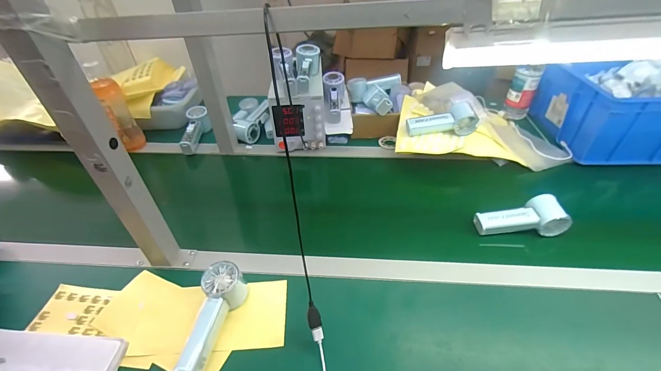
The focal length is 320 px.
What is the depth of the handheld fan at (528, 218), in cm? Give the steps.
Edge pixels: (472, 219), (571, 218)
Real size: about 18.0 cm
Size in the image = sqrt((571 - 472)^2 + (219 - 218)^2) = 99 px
Distance from the camera = focal length * real size / size in the image = 320 * 18.0 / 99 = 58.2 cm
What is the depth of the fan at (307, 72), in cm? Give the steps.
Edge pixels: (308, 43), (310, 94)
Real size: about 11.9 cm
Size in the image = sqrt((310 - 308)^2 + (94 - 43)^2) = 51 px
Distance from the camera = focal length * real size / size in the image = 320 * 11.9 / 51 = 74.7 cm
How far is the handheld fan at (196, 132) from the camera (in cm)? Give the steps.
Edge pixels: (201, 105), (190, 155)
Real size: about 13.7 cm
Size in the image = sqrt((201 - 190)^2 + (155 - 105)^2) = 51 px
Distance from the camera = focal length * real size / size in the image = 320 * 13.7 / 51 = 86.0 cm
